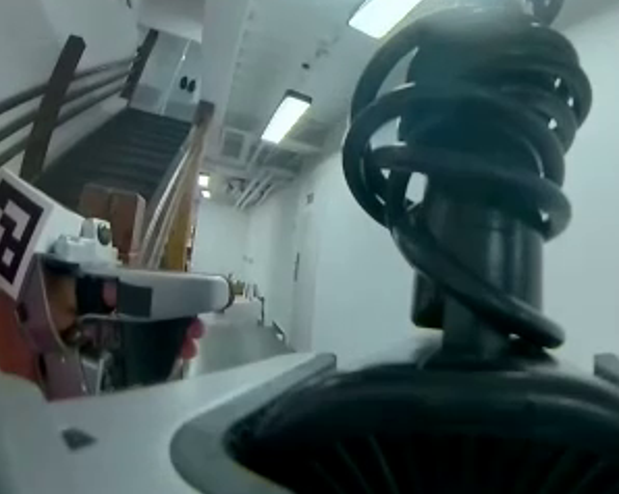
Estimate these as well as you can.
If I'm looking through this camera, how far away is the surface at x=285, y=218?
around 180.1 inches
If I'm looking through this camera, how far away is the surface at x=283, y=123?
around 104.3 inches
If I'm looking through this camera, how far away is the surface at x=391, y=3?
around 40.5 inches
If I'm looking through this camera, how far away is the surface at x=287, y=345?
around 151.0 inches
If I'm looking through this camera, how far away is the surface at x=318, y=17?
around 67.0 inches
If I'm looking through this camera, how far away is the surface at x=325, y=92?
around 103.2 inches
